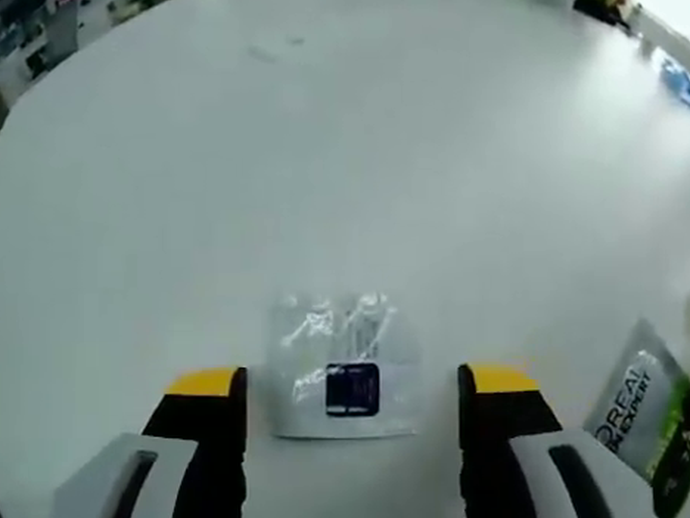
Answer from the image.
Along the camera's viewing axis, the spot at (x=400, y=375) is 12.1 cm out.
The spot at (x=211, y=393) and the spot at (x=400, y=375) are 7.3 cm apart.
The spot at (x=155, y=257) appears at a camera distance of 14.7 cm.
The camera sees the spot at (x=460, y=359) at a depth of 12.3 cm.
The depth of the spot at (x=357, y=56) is 23.5 cm.
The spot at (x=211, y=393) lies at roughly 8.8 cm from the camera.
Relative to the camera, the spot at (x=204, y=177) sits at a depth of 17.1 cm.
